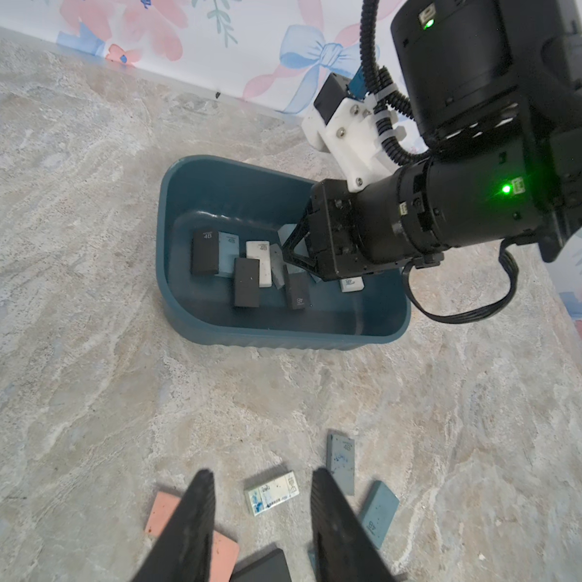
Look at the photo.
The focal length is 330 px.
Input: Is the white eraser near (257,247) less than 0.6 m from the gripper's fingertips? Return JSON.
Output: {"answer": true}
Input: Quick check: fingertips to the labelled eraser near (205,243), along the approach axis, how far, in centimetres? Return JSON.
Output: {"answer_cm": 24.4}
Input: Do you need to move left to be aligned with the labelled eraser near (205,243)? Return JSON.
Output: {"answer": true}
